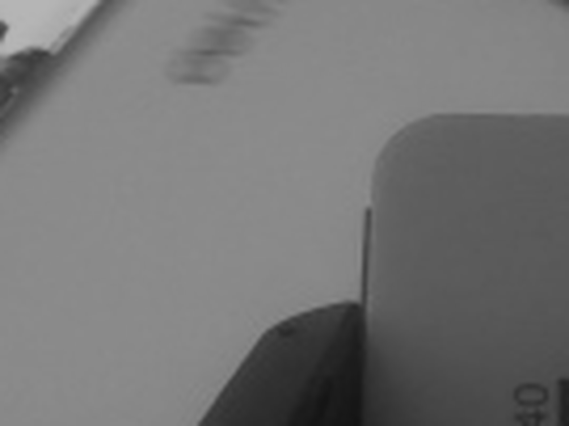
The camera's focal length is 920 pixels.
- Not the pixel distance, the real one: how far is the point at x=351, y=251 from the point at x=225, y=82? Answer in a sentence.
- I get 35 mm.
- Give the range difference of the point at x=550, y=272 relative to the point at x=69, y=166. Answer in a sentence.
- My estimate is -60 mm.
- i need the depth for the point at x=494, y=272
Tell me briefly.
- Somewhere near 91 mm.
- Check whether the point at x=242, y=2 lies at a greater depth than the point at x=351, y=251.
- yes
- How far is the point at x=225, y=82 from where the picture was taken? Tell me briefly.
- Close to 149 mm.
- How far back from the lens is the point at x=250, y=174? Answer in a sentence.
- It's about 142 mm away.
